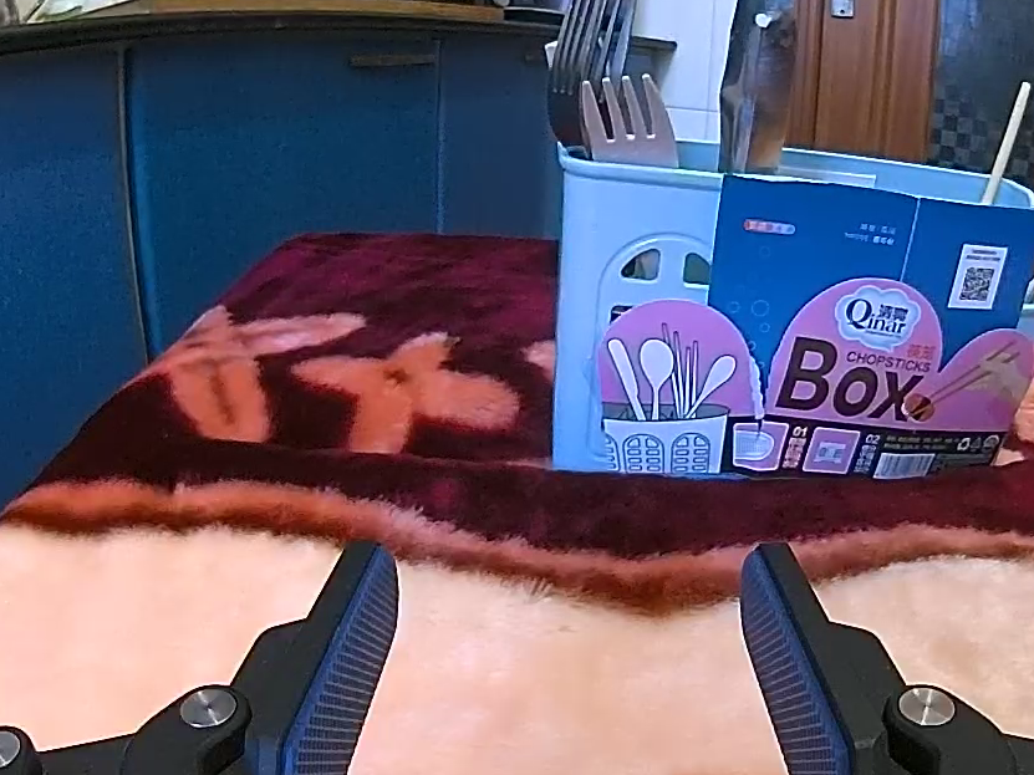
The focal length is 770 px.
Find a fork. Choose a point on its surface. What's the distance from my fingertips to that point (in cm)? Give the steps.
Where the fingertips would meet: at (574, 557), depth ≈ 13.1 cm
Fork: at (624, 132), depth ≈ 22.2 cm
Forward = object depth − fingertip depth = 22.2 − 13.1 = 9.1 cm
Right of the fingertips ≈ 1.4 cm
Down from the fingertips ≈ -10.2 cm
Distance = √(forward² + right² + down²) = √(9.1² + 1.4² + (-10.2)²) = 13.7 cm
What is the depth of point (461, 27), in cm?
95.2
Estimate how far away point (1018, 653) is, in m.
0.177
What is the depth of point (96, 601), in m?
0.182
